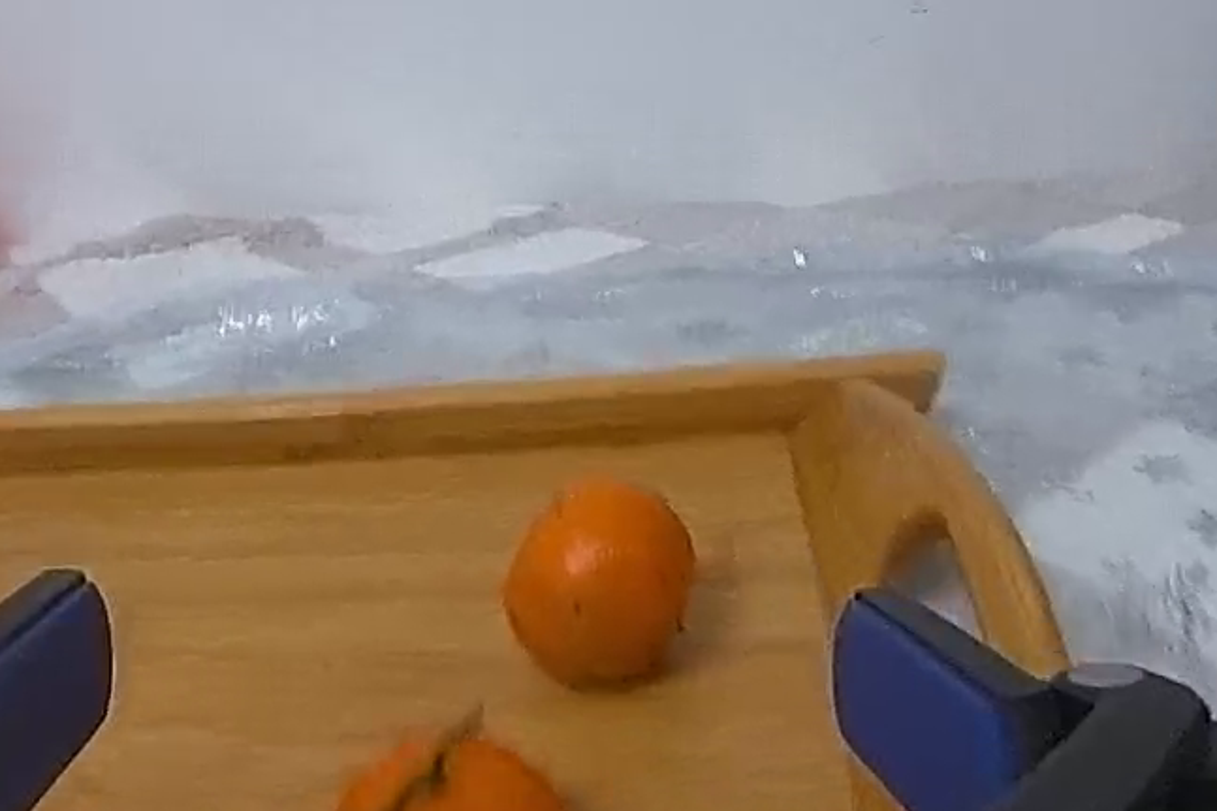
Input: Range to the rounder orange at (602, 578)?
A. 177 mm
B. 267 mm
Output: B. 267 mm
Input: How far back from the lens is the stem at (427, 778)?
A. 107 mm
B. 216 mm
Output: B. 216 mm
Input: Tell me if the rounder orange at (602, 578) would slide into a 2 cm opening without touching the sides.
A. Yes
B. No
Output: B. No
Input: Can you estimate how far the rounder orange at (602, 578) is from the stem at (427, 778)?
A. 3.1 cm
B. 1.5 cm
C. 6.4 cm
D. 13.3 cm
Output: C. 6.4 cm
